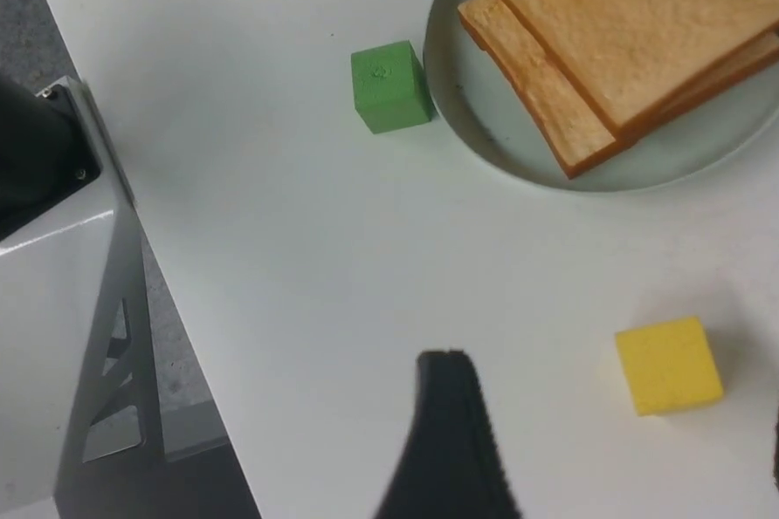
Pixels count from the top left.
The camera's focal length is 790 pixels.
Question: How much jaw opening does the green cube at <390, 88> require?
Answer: From the image, the width of the green cube at <390, 88> is estimated at 3.9 cm.

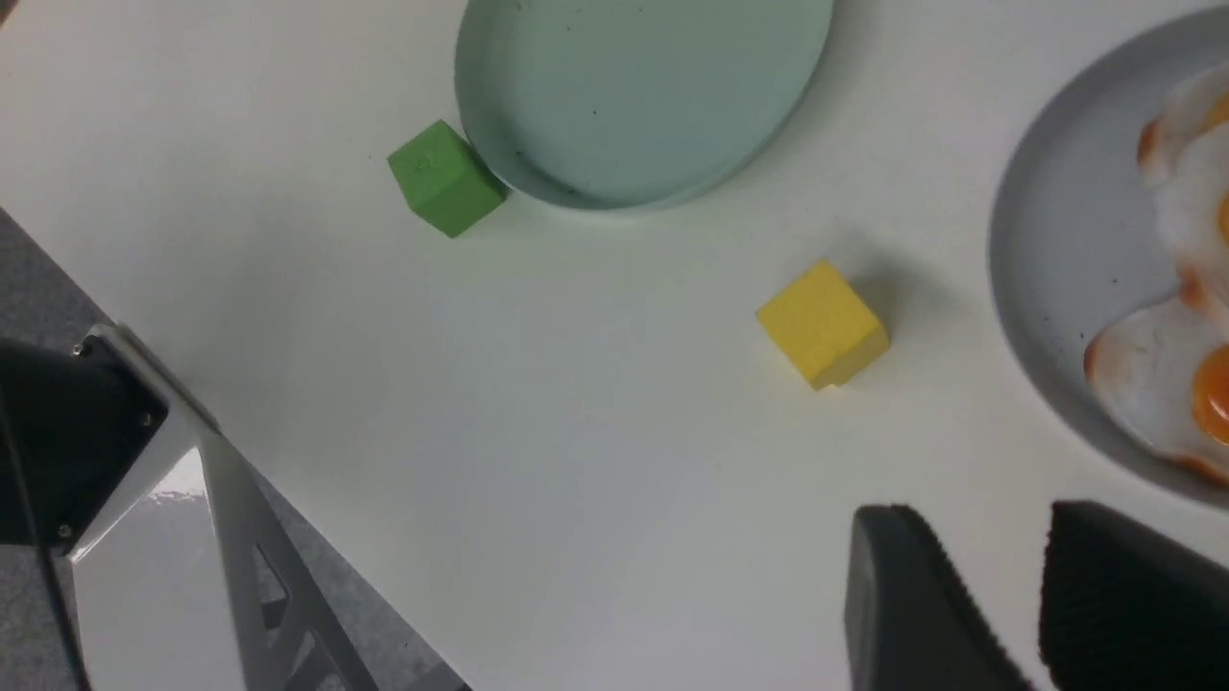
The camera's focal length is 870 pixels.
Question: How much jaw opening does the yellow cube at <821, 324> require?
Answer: From the image, the width of the yellow cube at <821, 324> is estimated at 3.4 cm.

